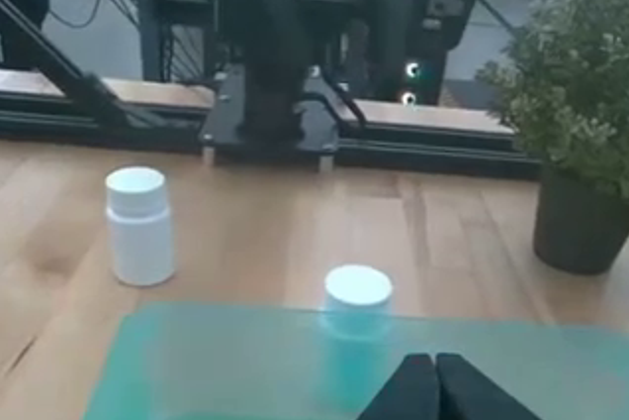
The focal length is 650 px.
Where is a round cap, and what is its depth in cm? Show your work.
Location: (137, 183)
Edge pixels: (107, 191), (165, 191)
Size in pixels = 165 - 107 = 58 px
Actual size ≈ 3.4 cm
Distance = focal length * actual size / size in pixels = 650 * 3.4 / 58 = 38.1 cm
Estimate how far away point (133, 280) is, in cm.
42.6
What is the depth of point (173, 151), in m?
0.600
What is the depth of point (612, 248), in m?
0.488
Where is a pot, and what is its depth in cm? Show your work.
Location: (584, 220)
Edge pixels: (537, 209), (621, 248)
Size in pixels = sqrt((621 - 537)^2 + (248 - 209)^2) = 93 px
Actual size ≈ 6.9 cm
Distance = focal length * actual size / size in pixels = 650 * 6.9 / 93 = 48.2 cm
